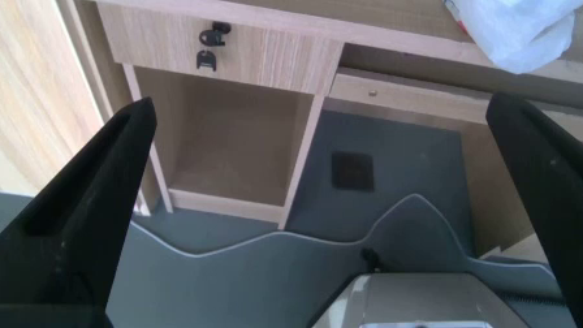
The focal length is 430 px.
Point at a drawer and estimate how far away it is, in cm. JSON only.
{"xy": [270, 59], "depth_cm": 53.2}
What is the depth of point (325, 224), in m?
1.05
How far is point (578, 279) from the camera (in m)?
0.09
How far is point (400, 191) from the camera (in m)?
1.12
